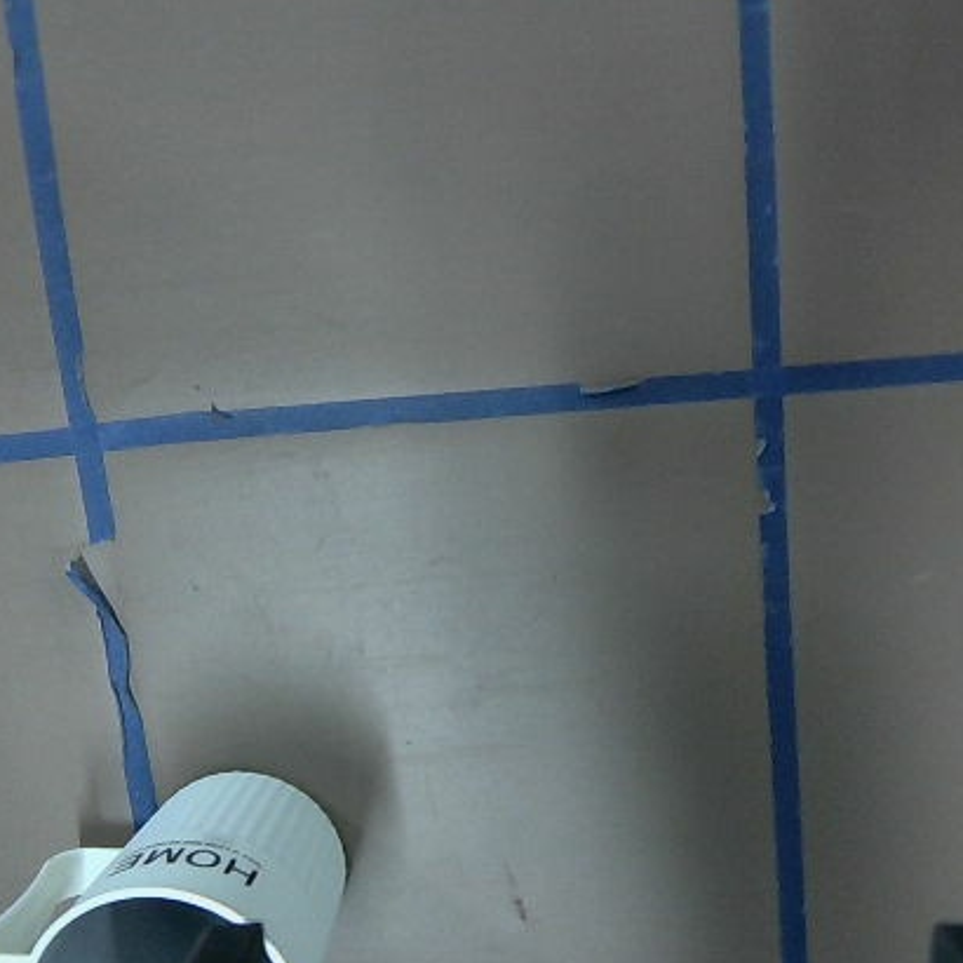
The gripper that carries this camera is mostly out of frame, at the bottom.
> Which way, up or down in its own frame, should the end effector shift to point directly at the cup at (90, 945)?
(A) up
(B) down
B
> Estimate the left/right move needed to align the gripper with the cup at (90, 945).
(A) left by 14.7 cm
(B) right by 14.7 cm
A
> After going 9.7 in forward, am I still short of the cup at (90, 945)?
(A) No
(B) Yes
A
